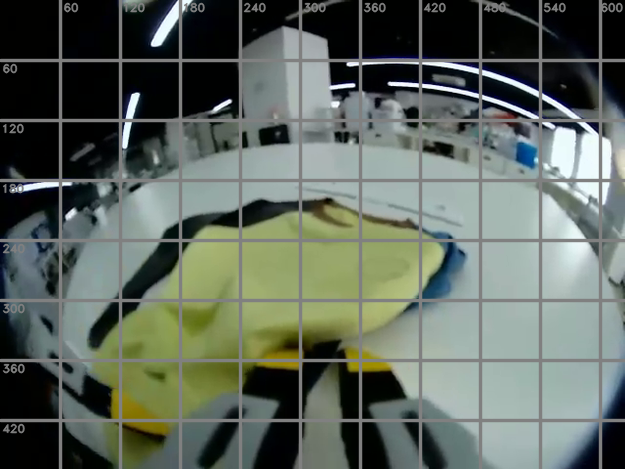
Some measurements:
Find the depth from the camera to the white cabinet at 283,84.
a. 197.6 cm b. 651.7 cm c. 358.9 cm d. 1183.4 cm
a. 197.6 cm
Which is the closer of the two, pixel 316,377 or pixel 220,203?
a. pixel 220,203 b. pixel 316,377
b. pixel 316,377
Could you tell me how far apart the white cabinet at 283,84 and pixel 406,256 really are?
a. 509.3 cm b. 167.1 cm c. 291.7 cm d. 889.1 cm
c. 291.7 cm
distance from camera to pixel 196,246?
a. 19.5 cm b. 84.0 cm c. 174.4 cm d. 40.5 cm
a. 19.5 cm
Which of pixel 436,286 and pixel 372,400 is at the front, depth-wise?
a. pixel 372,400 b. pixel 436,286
a. pixel 372,400
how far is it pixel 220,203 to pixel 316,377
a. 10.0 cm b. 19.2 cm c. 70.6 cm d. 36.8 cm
d. 36.8 cm
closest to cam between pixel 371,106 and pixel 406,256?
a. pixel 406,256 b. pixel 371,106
a. pixel 406,256
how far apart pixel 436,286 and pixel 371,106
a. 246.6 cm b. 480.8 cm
a. 246.6 cm
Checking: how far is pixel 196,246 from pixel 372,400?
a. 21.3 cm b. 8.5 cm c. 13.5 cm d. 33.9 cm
a. 21.3 cm
